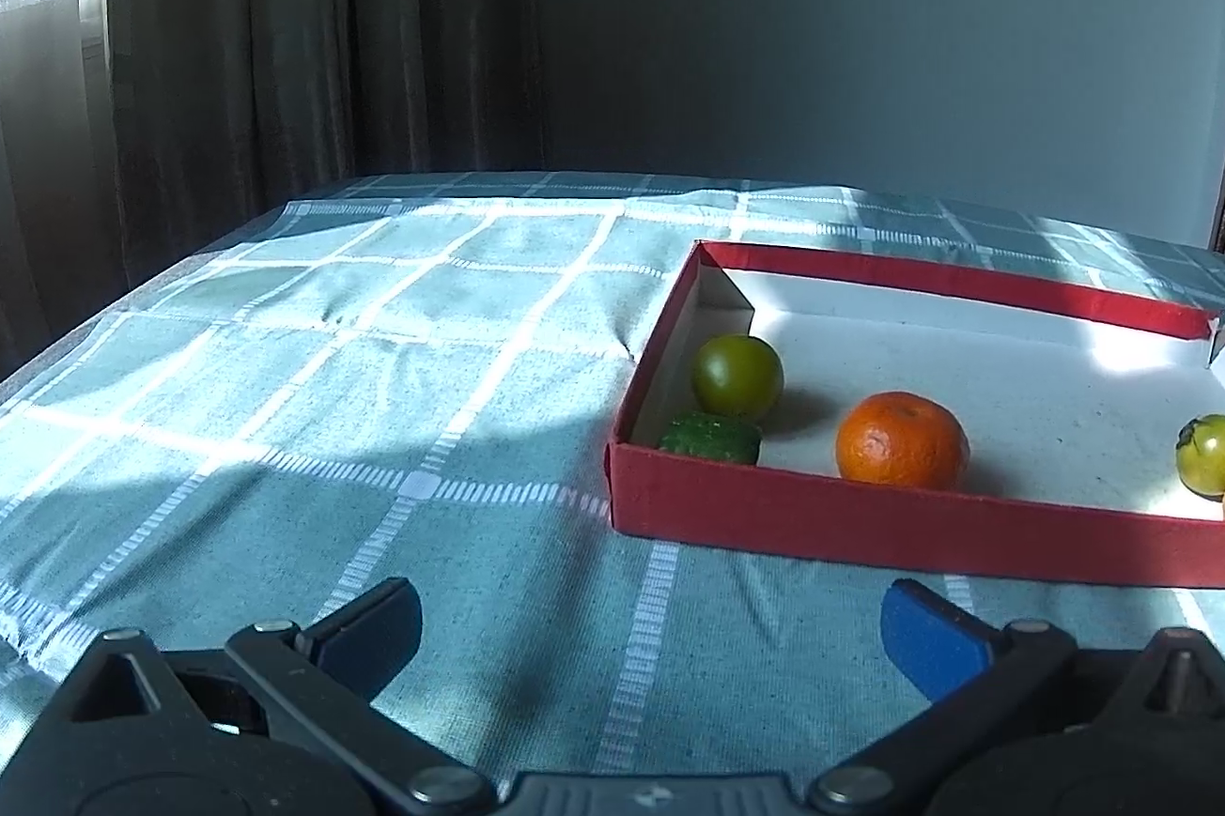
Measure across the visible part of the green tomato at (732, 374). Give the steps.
Physical size ≈ 3.3 cm
Opposite edges: (692, 369), (782, 382)
Apparent size = √((782 - 692)² + (382 - 369)²) = 91 px
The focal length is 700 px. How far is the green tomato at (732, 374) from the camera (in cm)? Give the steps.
Distance = focal length × physical size / apparent size = 700 × 3.3 / 91 = 25.4 cm
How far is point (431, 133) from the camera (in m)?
1.07
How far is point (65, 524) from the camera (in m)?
0.20
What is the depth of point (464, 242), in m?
0.45
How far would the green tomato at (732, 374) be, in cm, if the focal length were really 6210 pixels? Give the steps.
Distance = focal length × physical size / apparent size = 6210 × 3.3 / 91 = 225.2 cm
